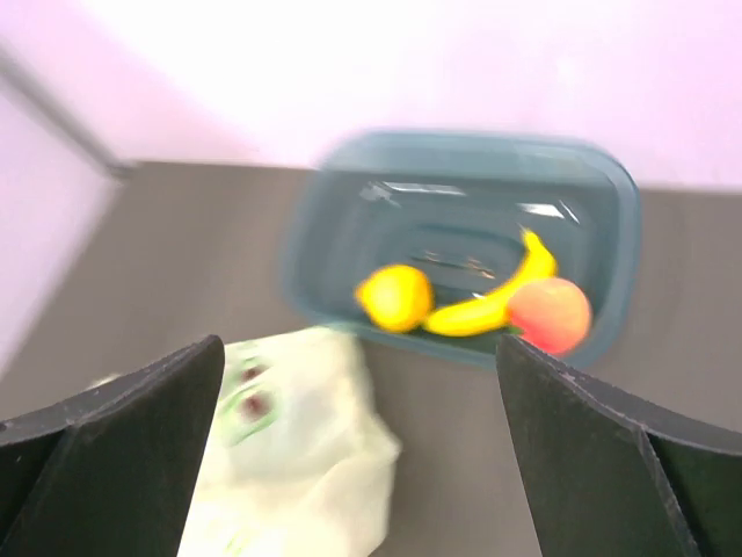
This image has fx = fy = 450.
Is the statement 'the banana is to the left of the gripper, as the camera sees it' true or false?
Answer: false
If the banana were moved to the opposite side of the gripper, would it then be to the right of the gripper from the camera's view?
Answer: no
